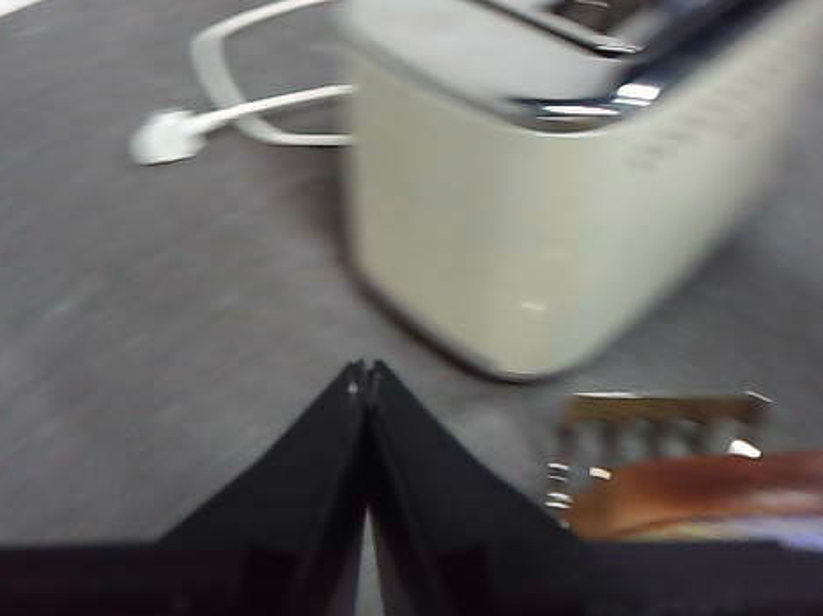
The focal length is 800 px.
up-down alignment to the toaster located at (577, 64), tool frame - 22 mm up
the toaster located at (577, 64) depth - 299 mm
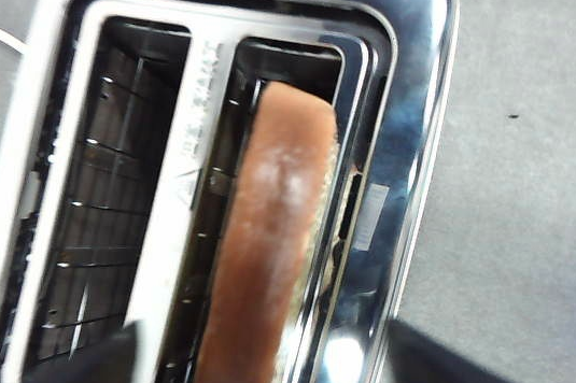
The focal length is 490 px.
up-down alignment to the toaster located at (143, 73), tool frame - 62 mm up
the toaster located at (143, 73) depth - 215 mm
